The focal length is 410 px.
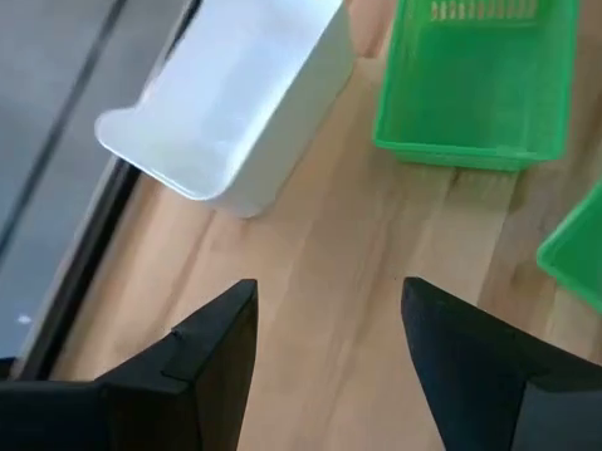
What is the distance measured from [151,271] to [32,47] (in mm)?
2207

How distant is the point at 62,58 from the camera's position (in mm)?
1893

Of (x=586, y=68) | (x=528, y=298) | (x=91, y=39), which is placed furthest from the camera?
(x=91, y=39)

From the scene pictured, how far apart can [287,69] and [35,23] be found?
2.282 m

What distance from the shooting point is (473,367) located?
72 mm

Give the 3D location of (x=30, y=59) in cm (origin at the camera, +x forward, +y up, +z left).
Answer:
(196.2, 81.1, 132.0)

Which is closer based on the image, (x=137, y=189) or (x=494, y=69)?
(x=494, y=69)

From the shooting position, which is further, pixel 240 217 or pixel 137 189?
pixel 137 189

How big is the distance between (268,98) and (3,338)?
174.7 cm

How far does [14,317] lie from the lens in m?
1.583

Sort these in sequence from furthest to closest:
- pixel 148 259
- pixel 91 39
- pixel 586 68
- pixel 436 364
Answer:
pixel 91 39
pixel 148 259
pixel 586 68
pixel 436 364

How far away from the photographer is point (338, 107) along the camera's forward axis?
0.354m

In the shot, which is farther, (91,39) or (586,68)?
(91,39)

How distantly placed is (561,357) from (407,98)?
0.298 metres

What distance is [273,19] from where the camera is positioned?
1.299 ft

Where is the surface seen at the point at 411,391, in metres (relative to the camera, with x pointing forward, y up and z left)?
(0.281, -0.115, -0.077)

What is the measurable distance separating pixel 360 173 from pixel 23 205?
1.869 meters

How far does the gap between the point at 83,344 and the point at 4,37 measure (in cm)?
241.6

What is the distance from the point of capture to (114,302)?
0.376m

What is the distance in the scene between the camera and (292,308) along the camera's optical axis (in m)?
0.322

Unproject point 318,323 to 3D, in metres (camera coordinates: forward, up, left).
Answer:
(0.312, -0.075, -0.013)

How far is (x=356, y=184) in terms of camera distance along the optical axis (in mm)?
331

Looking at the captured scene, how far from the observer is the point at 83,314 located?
1.258 feet
